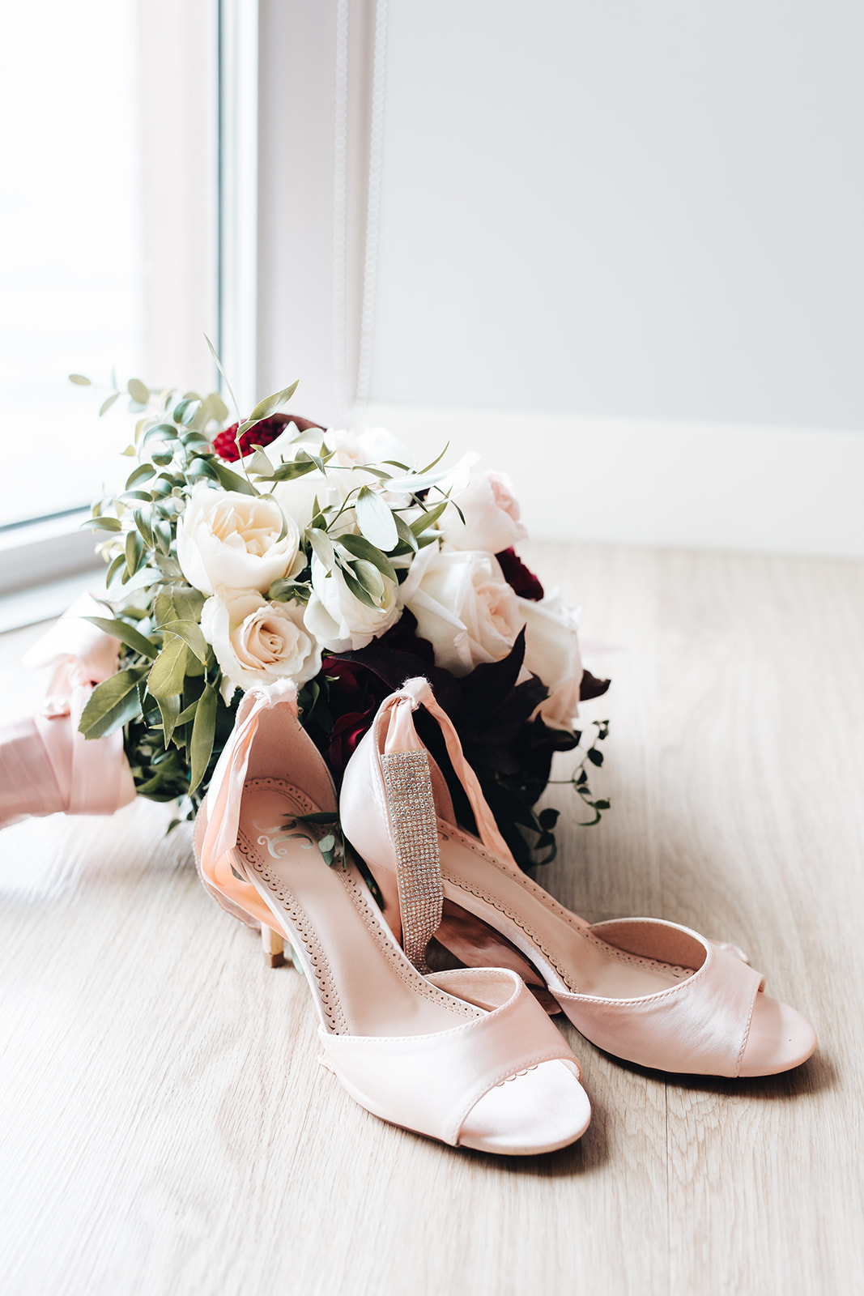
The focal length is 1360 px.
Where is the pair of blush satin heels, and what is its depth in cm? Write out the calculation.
Pixel: (427, 902)
Edge pixels: (210, 788), (770, 1073)
Apparent size = sqrt((770 - 210)**2 + (1073 - 788)**2) = 628 px
Actual size ~ 25.9 cm
Distance from the camera = focal length * actual size / apparent size = 1360 * 25.9 / 628 = 56.1 cm
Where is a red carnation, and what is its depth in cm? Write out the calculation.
Pixel: (257, 436)
Edge pixels: (214, 449), (310, 419)
Apparent size = sqrt((310 - 214)**2 + (449 - 419)**2) = 101 px
Actual size ~ 4.6 cm
Distance from the camera = focal length * actual size / apparent size = 1360 * 4.6 / 101 = 61.9 cm
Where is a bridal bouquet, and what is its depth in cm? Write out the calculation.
Pixel: (328, 604)
Edge pixels: (95, 511), (604, 725)
Apparent size = sqrt((604 - 95)**2 + (725 - 511)**2) = 552 px
Actual size ~ 24.5 cm
Distance from the camera = focal length * actual size / apparent size = 1360 * 24.5 / 552 = 60.4 cm
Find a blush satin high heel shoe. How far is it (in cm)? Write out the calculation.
Pixel: (557, 948)
Edge pixels: (347, 769), (775, 1072)
Apparent size = sqrt((775 - 347)**2 + (1072 - 769)**2) = 524 px
Actual size ~ 21.8 cm
Distance from the camera = focal length * actual size / apparent size = 1360 * 21.8 / 524 = 56.6 cm
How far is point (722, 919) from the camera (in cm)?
65.2
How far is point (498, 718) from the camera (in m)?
0.61
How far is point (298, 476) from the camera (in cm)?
59.6
